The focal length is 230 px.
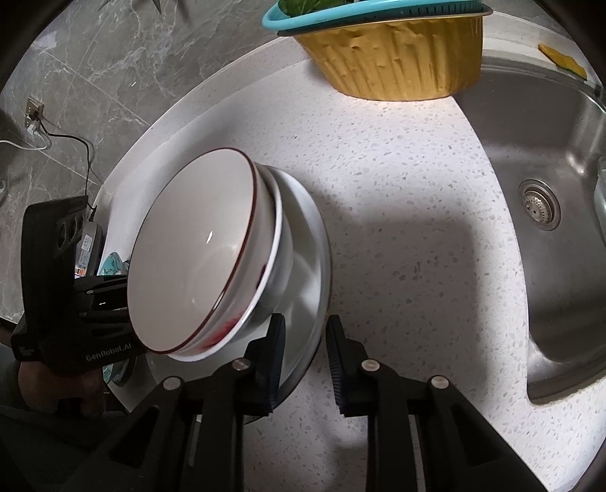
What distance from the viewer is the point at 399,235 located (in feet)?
0.447

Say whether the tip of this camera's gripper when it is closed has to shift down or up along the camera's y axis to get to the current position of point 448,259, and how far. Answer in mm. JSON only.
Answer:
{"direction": "up", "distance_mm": 39}

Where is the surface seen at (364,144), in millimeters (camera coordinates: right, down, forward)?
(52, -102, 175)

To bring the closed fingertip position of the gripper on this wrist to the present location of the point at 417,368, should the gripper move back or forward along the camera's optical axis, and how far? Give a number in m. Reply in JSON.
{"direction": "back", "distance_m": 0.022}

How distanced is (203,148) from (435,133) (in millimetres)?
324

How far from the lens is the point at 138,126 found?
390mm

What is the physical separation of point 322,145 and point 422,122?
0.095 metres

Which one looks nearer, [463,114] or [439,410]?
[439,410]

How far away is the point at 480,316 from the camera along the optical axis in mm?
99

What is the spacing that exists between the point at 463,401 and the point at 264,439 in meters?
0.138

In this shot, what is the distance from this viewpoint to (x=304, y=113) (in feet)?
0.749

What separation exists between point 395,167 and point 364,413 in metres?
0.159

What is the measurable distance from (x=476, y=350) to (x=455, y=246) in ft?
0.205

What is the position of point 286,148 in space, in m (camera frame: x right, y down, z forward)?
(-0.018, -0.119, 0.218)

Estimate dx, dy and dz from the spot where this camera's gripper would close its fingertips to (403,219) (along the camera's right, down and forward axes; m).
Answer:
(0.063, -0.065, 0.009)

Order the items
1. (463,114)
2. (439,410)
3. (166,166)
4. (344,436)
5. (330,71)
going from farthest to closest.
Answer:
(166,166), (330,71), (463,114), (344,436), (439,410)

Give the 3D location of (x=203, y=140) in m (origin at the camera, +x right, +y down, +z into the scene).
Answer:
(-0.168, -0.204, 0.322)

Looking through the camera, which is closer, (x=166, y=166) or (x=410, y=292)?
(x=410, y=292)

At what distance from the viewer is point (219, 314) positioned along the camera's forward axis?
9.1 cm

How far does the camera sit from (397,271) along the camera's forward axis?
0.427 feet

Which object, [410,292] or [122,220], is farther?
[122,220]

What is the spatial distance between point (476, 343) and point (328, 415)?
9.7cm

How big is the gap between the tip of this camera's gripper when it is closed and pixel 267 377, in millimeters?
58

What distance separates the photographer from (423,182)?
0.139 meters

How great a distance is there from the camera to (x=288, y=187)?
5.11 inches

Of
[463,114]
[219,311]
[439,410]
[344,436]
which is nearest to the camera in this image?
[439,410]

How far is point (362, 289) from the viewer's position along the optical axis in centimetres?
13.7
